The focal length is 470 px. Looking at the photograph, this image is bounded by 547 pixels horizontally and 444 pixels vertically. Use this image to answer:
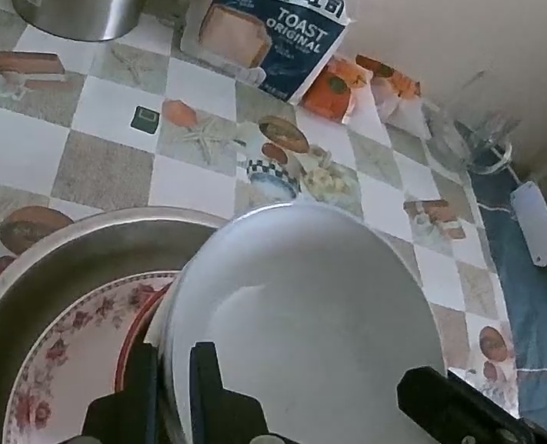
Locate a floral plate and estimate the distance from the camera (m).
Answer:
[79,362], 0.201 m

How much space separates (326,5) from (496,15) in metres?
0.329

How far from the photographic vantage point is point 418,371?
0.162 metres

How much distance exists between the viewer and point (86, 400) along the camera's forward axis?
199mm

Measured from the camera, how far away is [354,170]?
0.469 meters

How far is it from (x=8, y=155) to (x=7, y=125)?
0.091 ft

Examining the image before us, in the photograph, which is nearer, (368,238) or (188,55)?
(368,238)

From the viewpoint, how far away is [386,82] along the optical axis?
1.749ft

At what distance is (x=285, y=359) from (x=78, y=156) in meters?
0.224

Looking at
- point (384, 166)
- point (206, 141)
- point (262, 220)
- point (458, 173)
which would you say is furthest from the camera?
point (458, 173)

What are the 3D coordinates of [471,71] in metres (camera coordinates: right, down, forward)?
(0.297, -0.215, 0.623)

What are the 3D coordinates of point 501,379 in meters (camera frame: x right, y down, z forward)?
(0.252, 0.161, 0.446)

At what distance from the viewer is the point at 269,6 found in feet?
1.237

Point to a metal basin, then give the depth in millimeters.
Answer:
[48, 276], 197 millimeters

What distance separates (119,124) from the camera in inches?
13.48

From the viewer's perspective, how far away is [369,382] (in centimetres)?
17.1

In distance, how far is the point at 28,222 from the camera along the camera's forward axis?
0.266 m

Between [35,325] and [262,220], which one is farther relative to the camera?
[35,325]

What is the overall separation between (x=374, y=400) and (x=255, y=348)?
54 millimetres
